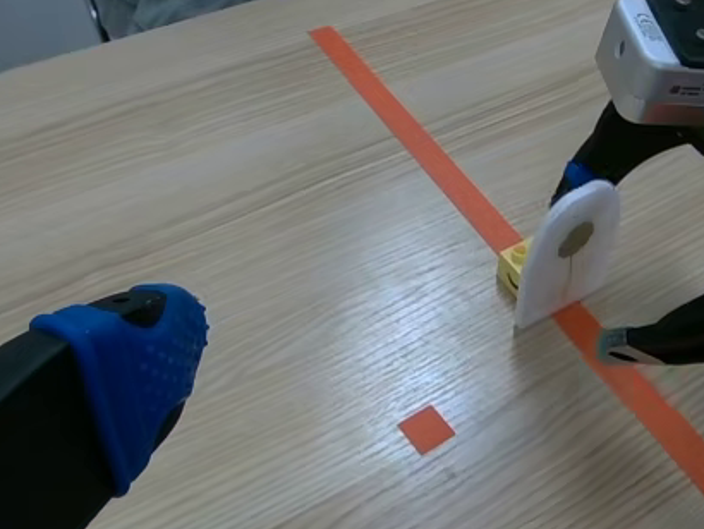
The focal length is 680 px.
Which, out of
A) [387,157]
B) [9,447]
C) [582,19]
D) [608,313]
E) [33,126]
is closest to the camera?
[9,447]

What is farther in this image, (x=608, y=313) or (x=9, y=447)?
(x=608, y=313)

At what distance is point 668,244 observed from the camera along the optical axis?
38.3 centimetres

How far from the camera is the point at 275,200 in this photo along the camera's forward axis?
425mm

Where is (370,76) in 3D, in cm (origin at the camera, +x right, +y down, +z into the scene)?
(1.4, -13.7, 49.9)

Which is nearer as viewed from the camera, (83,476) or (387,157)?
(83,476)

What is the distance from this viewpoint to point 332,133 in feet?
1.512

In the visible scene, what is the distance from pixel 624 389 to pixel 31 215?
35.7cm

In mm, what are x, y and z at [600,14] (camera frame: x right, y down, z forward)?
(202, -204, 536)

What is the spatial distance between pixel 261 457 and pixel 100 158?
0.796 ft

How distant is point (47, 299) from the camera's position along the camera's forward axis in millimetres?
387

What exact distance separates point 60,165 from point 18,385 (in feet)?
1.349

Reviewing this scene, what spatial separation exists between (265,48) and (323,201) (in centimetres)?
17.0

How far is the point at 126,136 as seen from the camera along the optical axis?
47.0 centimetres

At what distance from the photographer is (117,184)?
441 mm

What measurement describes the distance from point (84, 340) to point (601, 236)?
11.05 inches

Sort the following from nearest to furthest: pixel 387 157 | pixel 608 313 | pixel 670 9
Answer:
pixel 670 9 → pixel 608 313 → pixel 387 157

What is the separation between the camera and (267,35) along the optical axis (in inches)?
21.17

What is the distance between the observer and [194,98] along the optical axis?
492 mm

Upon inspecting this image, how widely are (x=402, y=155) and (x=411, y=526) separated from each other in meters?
0.240

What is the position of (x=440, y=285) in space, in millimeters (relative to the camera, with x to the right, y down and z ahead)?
(50, 12, 376)

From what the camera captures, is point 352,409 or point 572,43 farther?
point 572,43

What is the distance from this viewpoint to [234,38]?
0.536 meters
